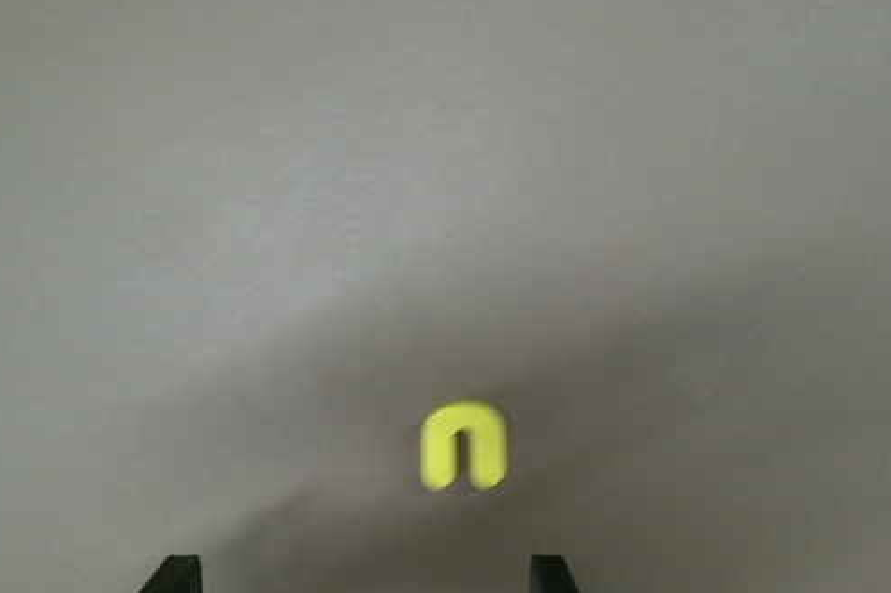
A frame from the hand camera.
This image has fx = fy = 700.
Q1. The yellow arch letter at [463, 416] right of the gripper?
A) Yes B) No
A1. A

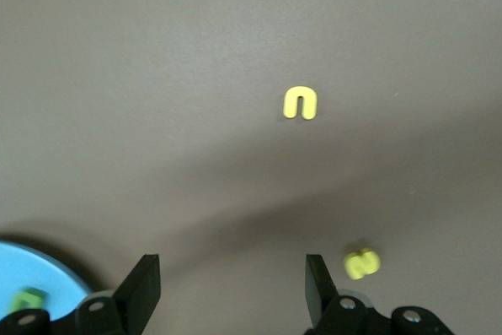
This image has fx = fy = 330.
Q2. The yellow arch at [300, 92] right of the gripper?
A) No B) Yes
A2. B

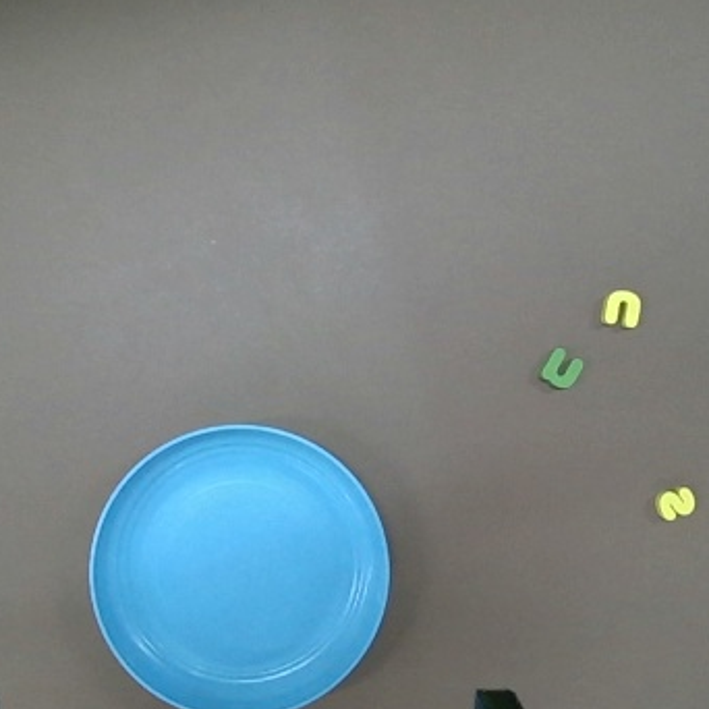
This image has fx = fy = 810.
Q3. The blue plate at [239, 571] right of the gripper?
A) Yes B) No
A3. B

